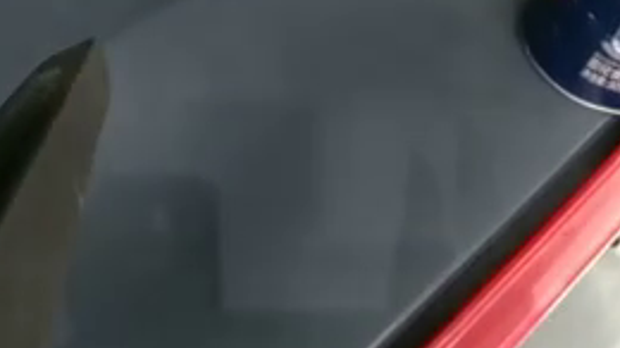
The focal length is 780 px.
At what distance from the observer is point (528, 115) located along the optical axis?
0.878 ft

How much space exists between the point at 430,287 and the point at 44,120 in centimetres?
15.7

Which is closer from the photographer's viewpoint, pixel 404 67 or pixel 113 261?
pixel 113 261

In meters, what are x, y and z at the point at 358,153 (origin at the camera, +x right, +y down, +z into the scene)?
(0.016, -0.007, 0.257)

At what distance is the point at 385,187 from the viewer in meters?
0.25

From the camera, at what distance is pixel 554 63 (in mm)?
267

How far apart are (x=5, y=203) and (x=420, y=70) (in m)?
0.20

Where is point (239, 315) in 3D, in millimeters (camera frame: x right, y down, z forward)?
(-20, 41, 232)

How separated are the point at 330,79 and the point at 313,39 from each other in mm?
18

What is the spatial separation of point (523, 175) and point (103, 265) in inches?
5.31

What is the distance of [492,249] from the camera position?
0.25 m

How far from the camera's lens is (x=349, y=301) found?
0.23m

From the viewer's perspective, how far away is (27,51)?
266 mm

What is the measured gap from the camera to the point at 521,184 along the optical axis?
0.26m

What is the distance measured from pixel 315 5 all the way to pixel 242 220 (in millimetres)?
87

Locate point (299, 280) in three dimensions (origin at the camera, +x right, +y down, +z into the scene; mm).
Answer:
(-3, 31, 237)

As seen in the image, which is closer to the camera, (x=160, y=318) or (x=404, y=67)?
(x=160, y=318)

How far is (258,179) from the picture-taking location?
0.25 metres

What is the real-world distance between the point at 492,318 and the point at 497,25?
0.351 feet

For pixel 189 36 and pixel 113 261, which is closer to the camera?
pixel 113 261

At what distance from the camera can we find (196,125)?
0.26 metres
